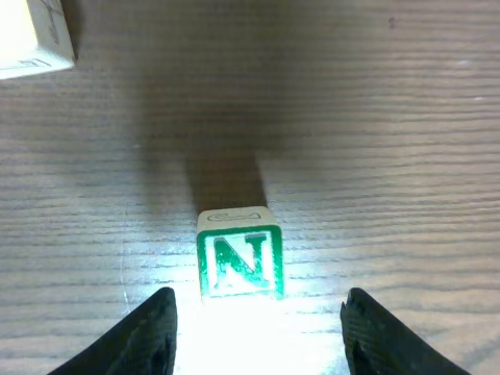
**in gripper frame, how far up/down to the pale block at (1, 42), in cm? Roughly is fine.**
up: 7

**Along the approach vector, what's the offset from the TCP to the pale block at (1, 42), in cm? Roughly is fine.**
3

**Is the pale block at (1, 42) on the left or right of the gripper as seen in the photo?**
left

